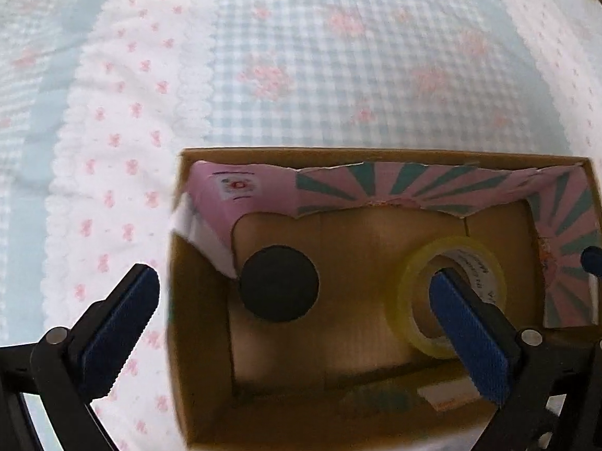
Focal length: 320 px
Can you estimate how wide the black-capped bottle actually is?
5.2 cm

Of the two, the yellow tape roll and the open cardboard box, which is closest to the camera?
The open cardboard box

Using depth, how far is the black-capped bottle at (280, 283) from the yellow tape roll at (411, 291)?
9.7 cm

